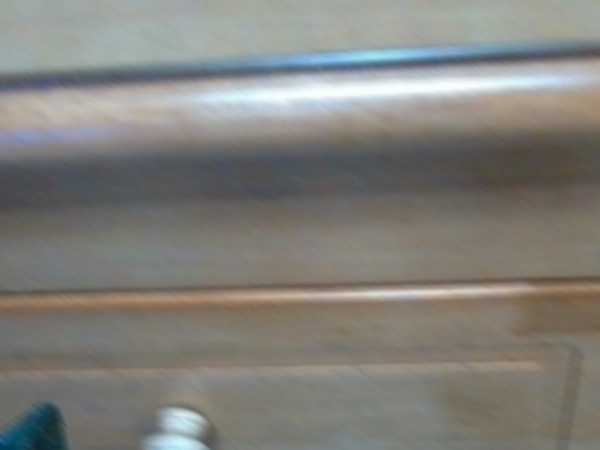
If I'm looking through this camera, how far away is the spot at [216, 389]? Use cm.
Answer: 33 cm.
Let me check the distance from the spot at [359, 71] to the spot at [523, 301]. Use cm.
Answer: 11 cm.
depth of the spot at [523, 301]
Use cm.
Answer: 27 cm.
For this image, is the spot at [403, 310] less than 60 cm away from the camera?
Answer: Yes.
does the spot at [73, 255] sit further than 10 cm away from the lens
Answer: Yes.
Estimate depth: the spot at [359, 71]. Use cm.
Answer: 21 cm.
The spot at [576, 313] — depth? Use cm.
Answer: 28 cm.
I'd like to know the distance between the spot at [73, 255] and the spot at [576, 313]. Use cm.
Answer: 16 cm.
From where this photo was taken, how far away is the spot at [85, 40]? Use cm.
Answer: 23 cm.
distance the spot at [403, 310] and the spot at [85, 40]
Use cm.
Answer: 13 cm.
